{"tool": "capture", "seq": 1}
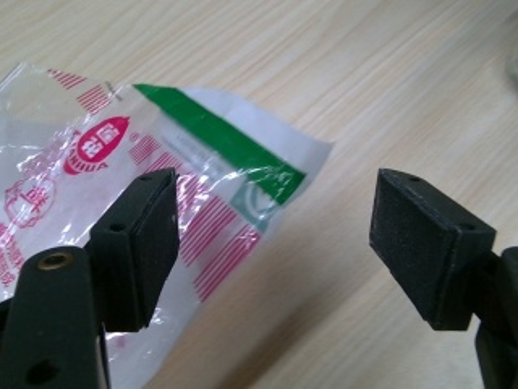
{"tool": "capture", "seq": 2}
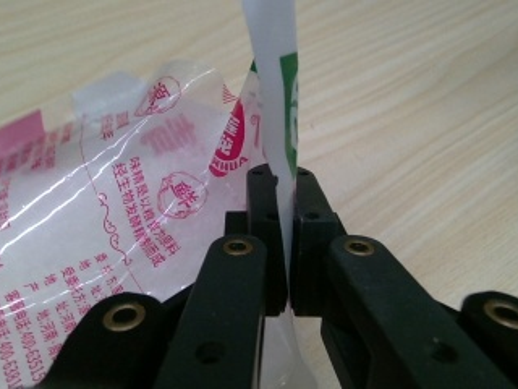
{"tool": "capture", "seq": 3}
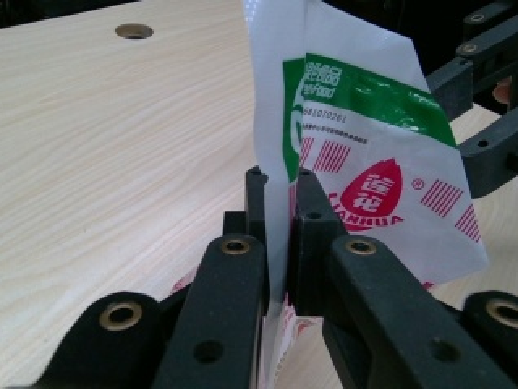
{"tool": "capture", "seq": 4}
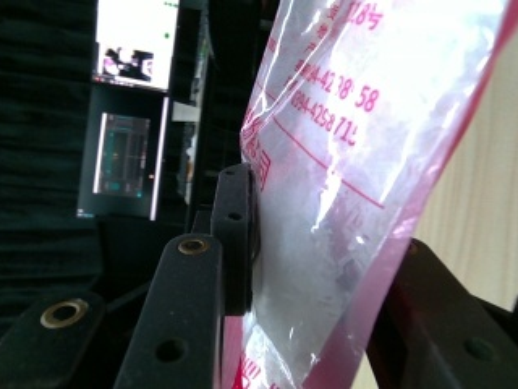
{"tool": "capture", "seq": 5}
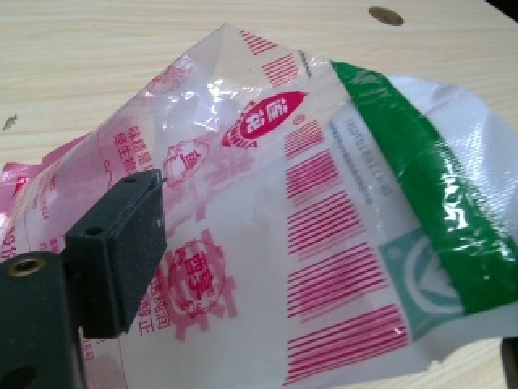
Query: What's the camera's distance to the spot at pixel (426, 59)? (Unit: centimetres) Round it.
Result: 42
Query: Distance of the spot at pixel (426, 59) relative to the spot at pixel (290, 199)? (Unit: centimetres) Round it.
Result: 41
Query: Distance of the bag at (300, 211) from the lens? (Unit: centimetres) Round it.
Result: 9
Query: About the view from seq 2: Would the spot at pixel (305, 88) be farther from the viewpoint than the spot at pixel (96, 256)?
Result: Yep.
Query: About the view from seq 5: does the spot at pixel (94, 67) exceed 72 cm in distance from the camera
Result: Nope.
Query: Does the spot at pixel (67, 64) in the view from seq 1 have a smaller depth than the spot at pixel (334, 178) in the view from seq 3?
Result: Nope.
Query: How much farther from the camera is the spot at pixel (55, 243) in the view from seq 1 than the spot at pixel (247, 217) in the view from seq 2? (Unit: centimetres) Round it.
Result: 2
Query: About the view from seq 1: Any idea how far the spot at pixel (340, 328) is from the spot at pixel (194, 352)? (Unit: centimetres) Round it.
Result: 5
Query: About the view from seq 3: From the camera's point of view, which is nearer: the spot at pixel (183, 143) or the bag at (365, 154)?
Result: bag at (365, 154)
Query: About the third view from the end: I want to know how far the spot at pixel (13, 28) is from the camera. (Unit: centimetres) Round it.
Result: 42
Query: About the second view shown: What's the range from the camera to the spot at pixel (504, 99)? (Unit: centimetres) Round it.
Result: 20
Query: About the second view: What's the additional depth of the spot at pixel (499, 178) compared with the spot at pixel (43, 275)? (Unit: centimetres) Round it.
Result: 3
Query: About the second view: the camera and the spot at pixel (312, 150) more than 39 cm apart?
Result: Nope.
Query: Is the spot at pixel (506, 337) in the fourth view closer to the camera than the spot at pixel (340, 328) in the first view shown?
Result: Yep.
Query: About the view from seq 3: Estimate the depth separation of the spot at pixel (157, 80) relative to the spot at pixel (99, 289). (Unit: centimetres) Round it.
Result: 17
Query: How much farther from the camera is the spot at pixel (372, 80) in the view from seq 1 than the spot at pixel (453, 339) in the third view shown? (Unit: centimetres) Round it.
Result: 13
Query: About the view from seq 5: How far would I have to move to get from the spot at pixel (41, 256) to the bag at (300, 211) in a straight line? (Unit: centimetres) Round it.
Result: 6
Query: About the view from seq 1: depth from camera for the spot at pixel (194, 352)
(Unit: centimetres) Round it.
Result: 13
